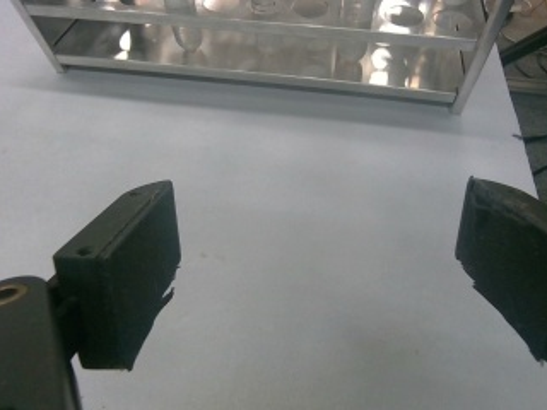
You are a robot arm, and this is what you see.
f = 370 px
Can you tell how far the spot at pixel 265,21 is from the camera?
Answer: 0.180m
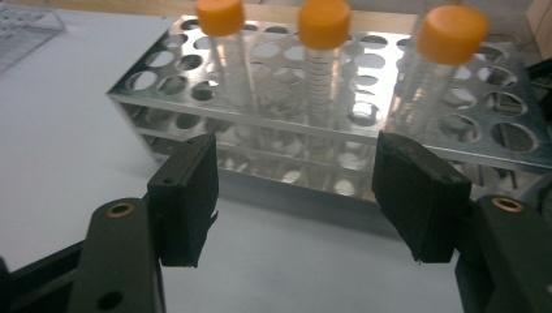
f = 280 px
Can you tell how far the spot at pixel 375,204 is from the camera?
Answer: 0.195m
